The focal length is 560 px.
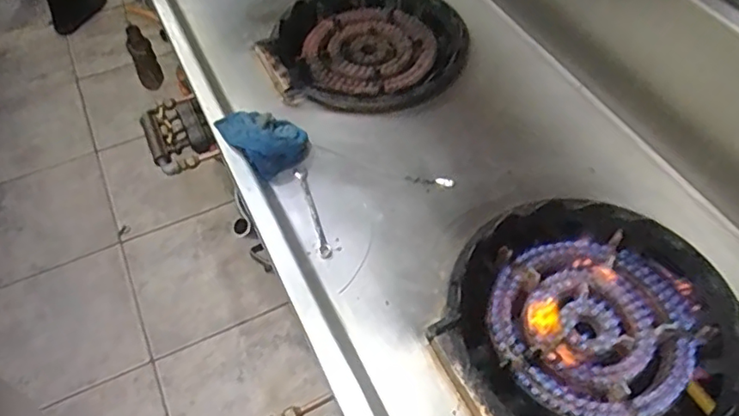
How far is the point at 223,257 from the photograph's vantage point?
1.64m

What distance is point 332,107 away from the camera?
885mm

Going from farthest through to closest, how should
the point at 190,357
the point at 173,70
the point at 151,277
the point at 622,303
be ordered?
the point at 173,70 > the point at 151,277 > the point at 190,357 > the point at 622,303

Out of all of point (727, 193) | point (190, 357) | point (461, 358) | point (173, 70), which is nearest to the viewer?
point (461, 358)

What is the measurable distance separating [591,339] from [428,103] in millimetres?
430

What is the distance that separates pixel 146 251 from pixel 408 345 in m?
1.24

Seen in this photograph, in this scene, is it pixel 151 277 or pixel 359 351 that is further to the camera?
pixel 151 277

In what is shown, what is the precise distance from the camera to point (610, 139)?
832 mm

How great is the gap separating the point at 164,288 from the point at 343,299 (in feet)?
3.51

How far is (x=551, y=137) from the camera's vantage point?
0.83 metres

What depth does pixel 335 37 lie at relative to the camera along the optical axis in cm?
100.2

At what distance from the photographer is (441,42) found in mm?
959

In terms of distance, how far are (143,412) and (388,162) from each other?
0.99 meters

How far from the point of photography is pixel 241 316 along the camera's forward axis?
4.999 feet

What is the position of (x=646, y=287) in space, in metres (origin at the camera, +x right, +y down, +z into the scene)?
(0.343, 0.098, 0.694)

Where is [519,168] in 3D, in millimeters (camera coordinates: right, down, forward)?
(214, -56, 803)

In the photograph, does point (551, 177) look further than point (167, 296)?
No

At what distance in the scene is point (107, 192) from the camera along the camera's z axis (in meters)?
1.81

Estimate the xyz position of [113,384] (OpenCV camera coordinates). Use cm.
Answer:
(-64.7, 44.7, 142.0)

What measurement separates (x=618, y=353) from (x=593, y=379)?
48 mm

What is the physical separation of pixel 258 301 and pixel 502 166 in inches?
36.85

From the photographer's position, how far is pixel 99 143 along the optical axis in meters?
1.92

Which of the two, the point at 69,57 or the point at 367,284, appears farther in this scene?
the point at 69,57
